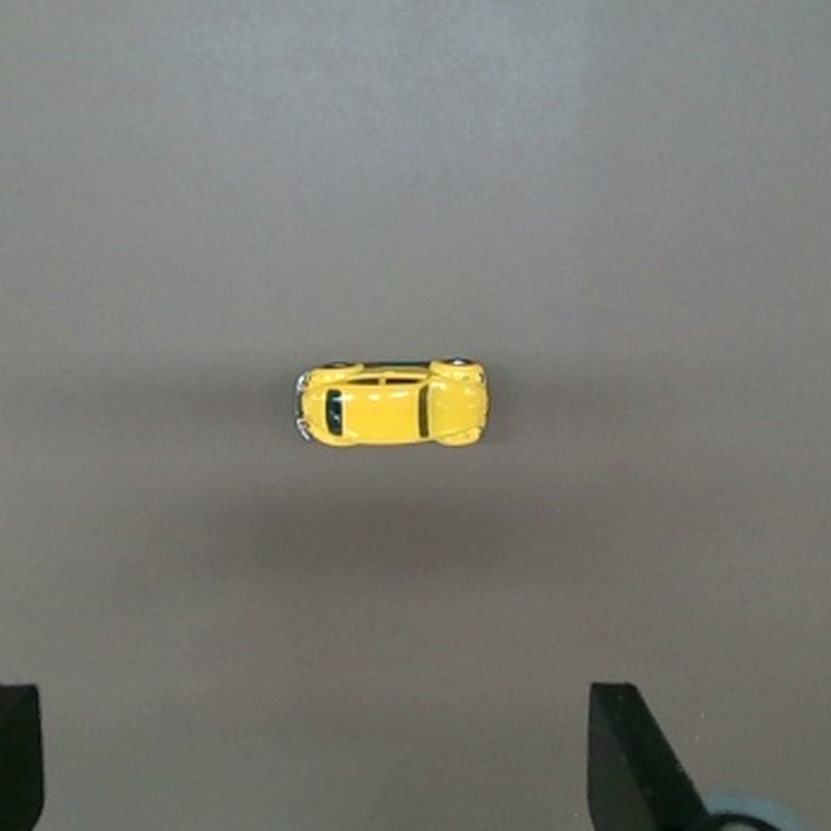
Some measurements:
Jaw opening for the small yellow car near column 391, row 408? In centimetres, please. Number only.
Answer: 4.6
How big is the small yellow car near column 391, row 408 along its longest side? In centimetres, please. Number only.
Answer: 10.7
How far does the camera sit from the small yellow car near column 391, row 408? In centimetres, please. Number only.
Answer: 51.4
